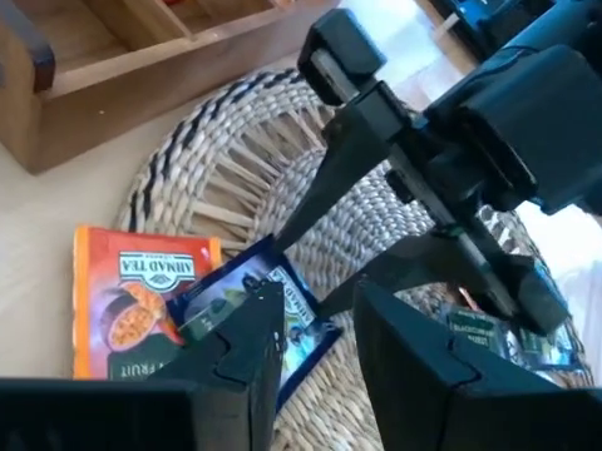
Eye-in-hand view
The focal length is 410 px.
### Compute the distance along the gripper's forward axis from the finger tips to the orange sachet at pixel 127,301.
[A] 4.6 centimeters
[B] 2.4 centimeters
A

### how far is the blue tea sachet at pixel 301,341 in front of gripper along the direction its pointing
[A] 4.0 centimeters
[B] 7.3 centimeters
B

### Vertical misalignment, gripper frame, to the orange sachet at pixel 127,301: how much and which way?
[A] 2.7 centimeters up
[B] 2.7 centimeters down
B

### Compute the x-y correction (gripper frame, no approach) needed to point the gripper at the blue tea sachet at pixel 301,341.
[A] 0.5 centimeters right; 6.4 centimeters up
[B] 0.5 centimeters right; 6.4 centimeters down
B

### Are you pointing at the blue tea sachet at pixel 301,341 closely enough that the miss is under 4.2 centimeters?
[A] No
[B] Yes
A

